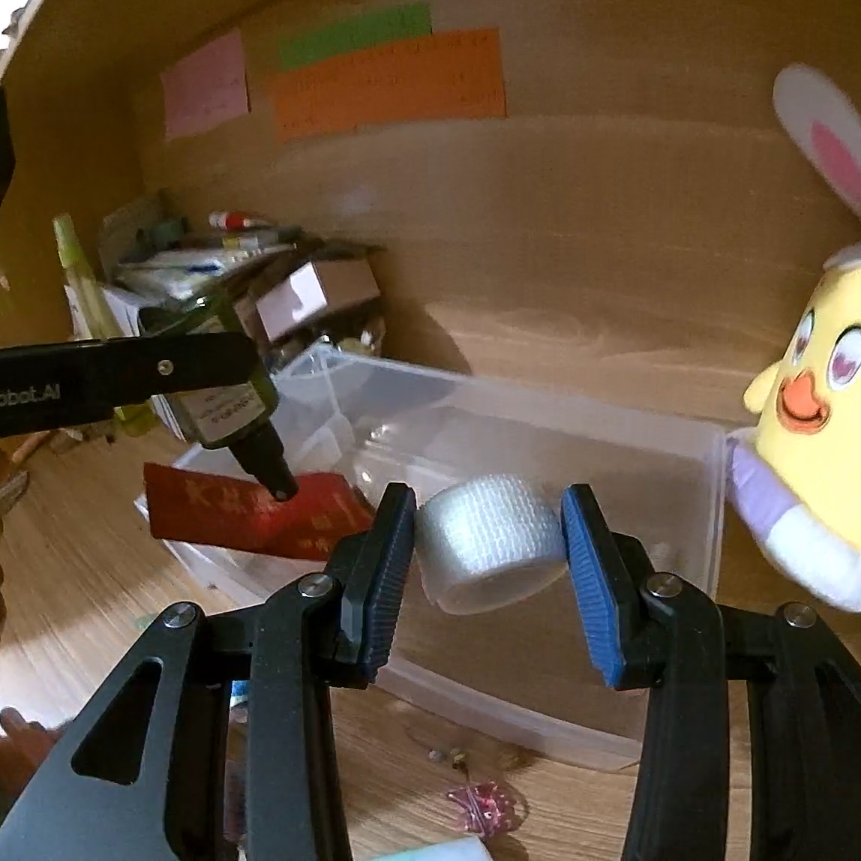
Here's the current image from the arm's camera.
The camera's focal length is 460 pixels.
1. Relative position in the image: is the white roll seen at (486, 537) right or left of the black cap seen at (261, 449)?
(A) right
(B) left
(A)
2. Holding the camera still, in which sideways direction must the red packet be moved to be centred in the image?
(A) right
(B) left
(A)
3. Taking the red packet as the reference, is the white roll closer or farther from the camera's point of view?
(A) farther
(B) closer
(B)
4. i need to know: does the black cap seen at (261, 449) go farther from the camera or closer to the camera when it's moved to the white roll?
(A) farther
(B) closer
(B)
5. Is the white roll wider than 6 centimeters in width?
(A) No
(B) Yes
(A)
